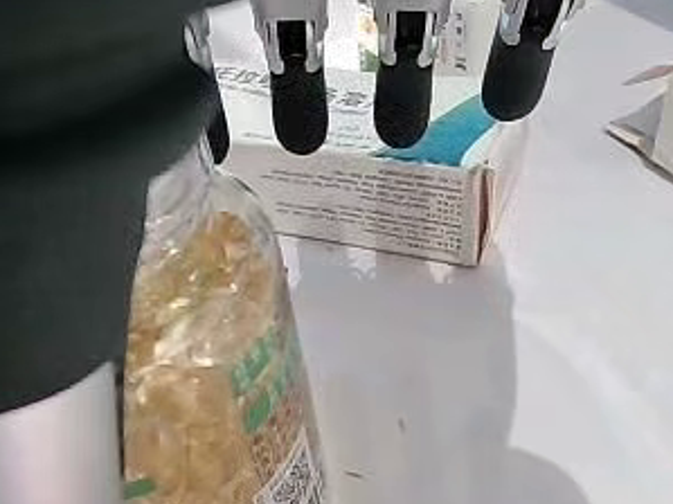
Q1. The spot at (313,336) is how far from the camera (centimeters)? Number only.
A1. 18.5

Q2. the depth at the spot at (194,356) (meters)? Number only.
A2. 0.099

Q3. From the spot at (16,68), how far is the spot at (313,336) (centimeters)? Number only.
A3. 14.1

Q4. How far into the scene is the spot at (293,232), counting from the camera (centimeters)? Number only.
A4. 21.8

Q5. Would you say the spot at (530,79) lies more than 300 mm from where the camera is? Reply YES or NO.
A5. NO

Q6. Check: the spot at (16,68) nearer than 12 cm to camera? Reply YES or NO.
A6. YES

